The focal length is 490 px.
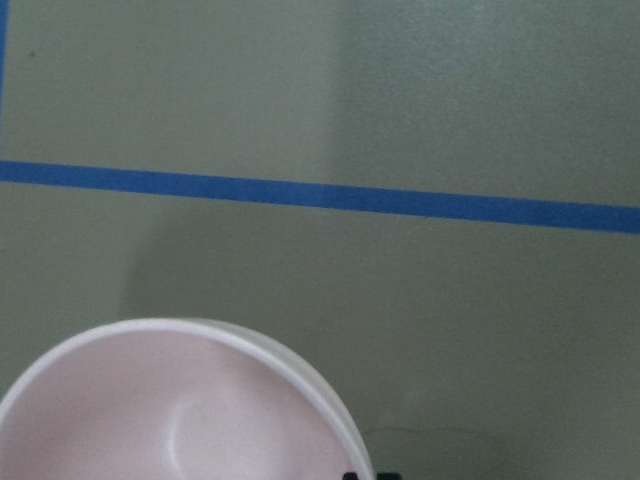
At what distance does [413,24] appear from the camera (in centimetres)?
20.1

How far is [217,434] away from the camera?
0.668 ft

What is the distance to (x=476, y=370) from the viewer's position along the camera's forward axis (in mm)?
198

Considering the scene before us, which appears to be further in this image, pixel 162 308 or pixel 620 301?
pixel 162 308

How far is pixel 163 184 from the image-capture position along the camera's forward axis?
0.225 metres

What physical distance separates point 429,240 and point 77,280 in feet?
0.536

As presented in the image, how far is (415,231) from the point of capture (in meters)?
0.202

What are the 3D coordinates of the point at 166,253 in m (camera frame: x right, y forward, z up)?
(-0.069, 0.226, -0.006)

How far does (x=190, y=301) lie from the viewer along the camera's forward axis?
224mm

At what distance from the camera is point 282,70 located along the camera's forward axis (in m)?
0.213

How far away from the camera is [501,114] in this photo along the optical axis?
0.638 ft

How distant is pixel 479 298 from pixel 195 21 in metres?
0.172

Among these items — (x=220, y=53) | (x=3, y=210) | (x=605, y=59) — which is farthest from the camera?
(x=3, y=210)

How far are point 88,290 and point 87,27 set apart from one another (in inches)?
4.89

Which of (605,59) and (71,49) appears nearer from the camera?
(605,59)

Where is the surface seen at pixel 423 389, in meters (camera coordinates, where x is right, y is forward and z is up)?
(0.043, 0.202, -0.061)

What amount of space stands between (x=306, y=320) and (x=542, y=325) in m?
0.095

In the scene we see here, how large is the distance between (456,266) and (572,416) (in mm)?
72

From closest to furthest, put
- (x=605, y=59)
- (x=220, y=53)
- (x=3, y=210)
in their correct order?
(x=605, y=59), (x=220, y=53), (x=3, y=210)

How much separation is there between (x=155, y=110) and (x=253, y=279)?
0.292ft

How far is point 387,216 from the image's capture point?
0.204 meters

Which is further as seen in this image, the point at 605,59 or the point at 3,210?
the point at 3,210

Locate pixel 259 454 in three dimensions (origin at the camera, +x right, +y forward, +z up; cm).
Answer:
(-2.4, 20.2, -8.7)
